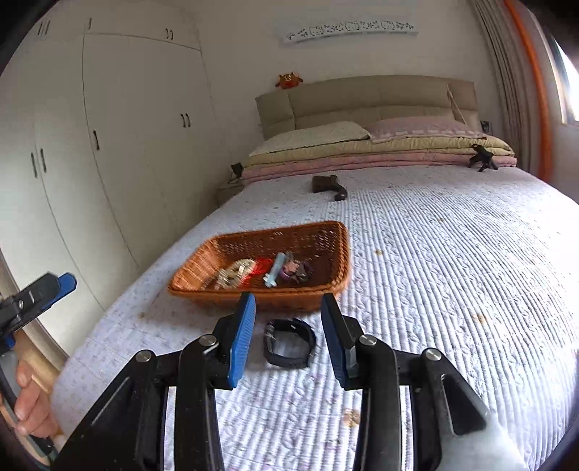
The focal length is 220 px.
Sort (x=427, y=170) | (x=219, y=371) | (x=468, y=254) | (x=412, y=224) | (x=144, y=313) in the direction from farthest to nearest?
(x=427, y=170) → (x=412, y=224) → (x=144, y=313) → (x=468, y=254) → (x=219, y=371)

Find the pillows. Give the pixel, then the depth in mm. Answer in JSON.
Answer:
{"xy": [315, 138], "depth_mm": 1166}

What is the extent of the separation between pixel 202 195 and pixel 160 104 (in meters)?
0.84

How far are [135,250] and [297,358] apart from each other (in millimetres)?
1290

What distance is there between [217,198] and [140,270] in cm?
99.4

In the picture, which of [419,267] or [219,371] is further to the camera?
[419,267]

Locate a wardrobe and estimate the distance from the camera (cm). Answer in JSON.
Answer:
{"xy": [109, 145], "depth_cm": 87.7}

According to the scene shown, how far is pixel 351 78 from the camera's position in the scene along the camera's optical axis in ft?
4.35

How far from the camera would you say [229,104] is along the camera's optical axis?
176.4cm

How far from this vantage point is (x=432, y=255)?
34.9cm

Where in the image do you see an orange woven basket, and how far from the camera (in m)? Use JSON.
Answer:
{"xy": [203, 261], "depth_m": 0.419}

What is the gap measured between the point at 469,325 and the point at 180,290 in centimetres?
41.9

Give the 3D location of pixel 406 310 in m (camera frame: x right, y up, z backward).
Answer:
(0.161, -0.095, -0.264)

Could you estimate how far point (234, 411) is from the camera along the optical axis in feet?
0.62

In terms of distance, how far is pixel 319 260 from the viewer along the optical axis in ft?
1.31

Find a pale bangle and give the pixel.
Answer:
(235, 274)

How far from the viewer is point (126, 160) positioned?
102.3 cm

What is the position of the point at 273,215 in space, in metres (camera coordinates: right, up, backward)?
(-0.048, 0.080, -0.693)

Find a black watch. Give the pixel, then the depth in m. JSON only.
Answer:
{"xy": [290, 342], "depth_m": 0.266}

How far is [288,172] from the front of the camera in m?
1.18

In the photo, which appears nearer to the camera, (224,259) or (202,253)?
(202,253)

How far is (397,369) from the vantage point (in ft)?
0.20
